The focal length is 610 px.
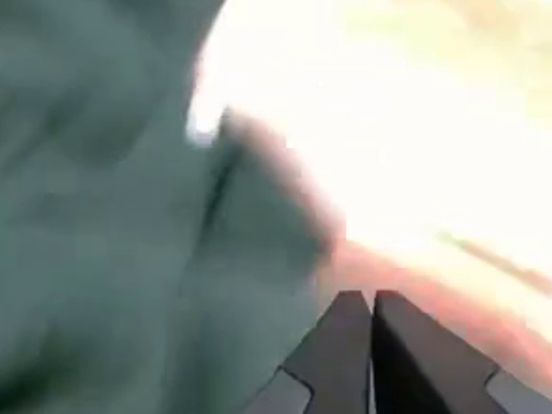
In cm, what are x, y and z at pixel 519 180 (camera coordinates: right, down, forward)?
(8.0, -0.9, 19.4)

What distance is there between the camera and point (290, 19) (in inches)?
8.74

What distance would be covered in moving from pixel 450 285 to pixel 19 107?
0.174 meters

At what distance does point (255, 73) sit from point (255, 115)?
15 mm

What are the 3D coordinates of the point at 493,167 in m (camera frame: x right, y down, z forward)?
(0.072, -0.013, 0.197)

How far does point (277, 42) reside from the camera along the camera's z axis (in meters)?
0.224

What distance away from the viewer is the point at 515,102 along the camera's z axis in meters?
0.195

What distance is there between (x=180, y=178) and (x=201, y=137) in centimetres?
1.7

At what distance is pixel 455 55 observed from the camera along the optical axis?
201mm

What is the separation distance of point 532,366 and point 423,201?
0.065 metres

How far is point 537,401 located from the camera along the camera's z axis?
6.3 centimetres

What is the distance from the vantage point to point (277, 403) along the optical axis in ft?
0.208

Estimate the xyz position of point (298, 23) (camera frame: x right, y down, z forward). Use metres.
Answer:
(0.008, -0.067, 0.221)

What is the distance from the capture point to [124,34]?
0.786 feet

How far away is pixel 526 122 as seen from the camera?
0.193 m

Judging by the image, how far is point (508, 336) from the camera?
19.5 centimetres

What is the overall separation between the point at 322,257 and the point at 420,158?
49 mm

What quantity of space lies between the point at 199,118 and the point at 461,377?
0.179m
